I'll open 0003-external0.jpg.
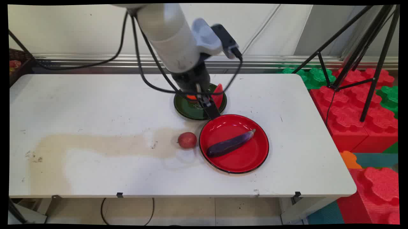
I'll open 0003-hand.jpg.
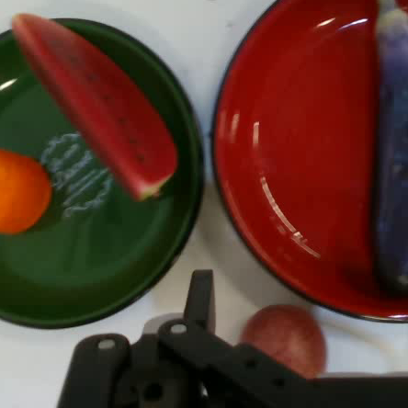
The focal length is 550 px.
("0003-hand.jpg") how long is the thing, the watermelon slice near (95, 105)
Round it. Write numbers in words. thirteen centimetres
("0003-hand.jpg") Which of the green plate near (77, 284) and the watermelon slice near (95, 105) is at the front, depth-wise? the watermelon slice
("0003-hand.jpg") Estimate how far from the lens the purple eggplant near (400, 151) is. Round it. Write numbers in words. thirty-seven centimetres
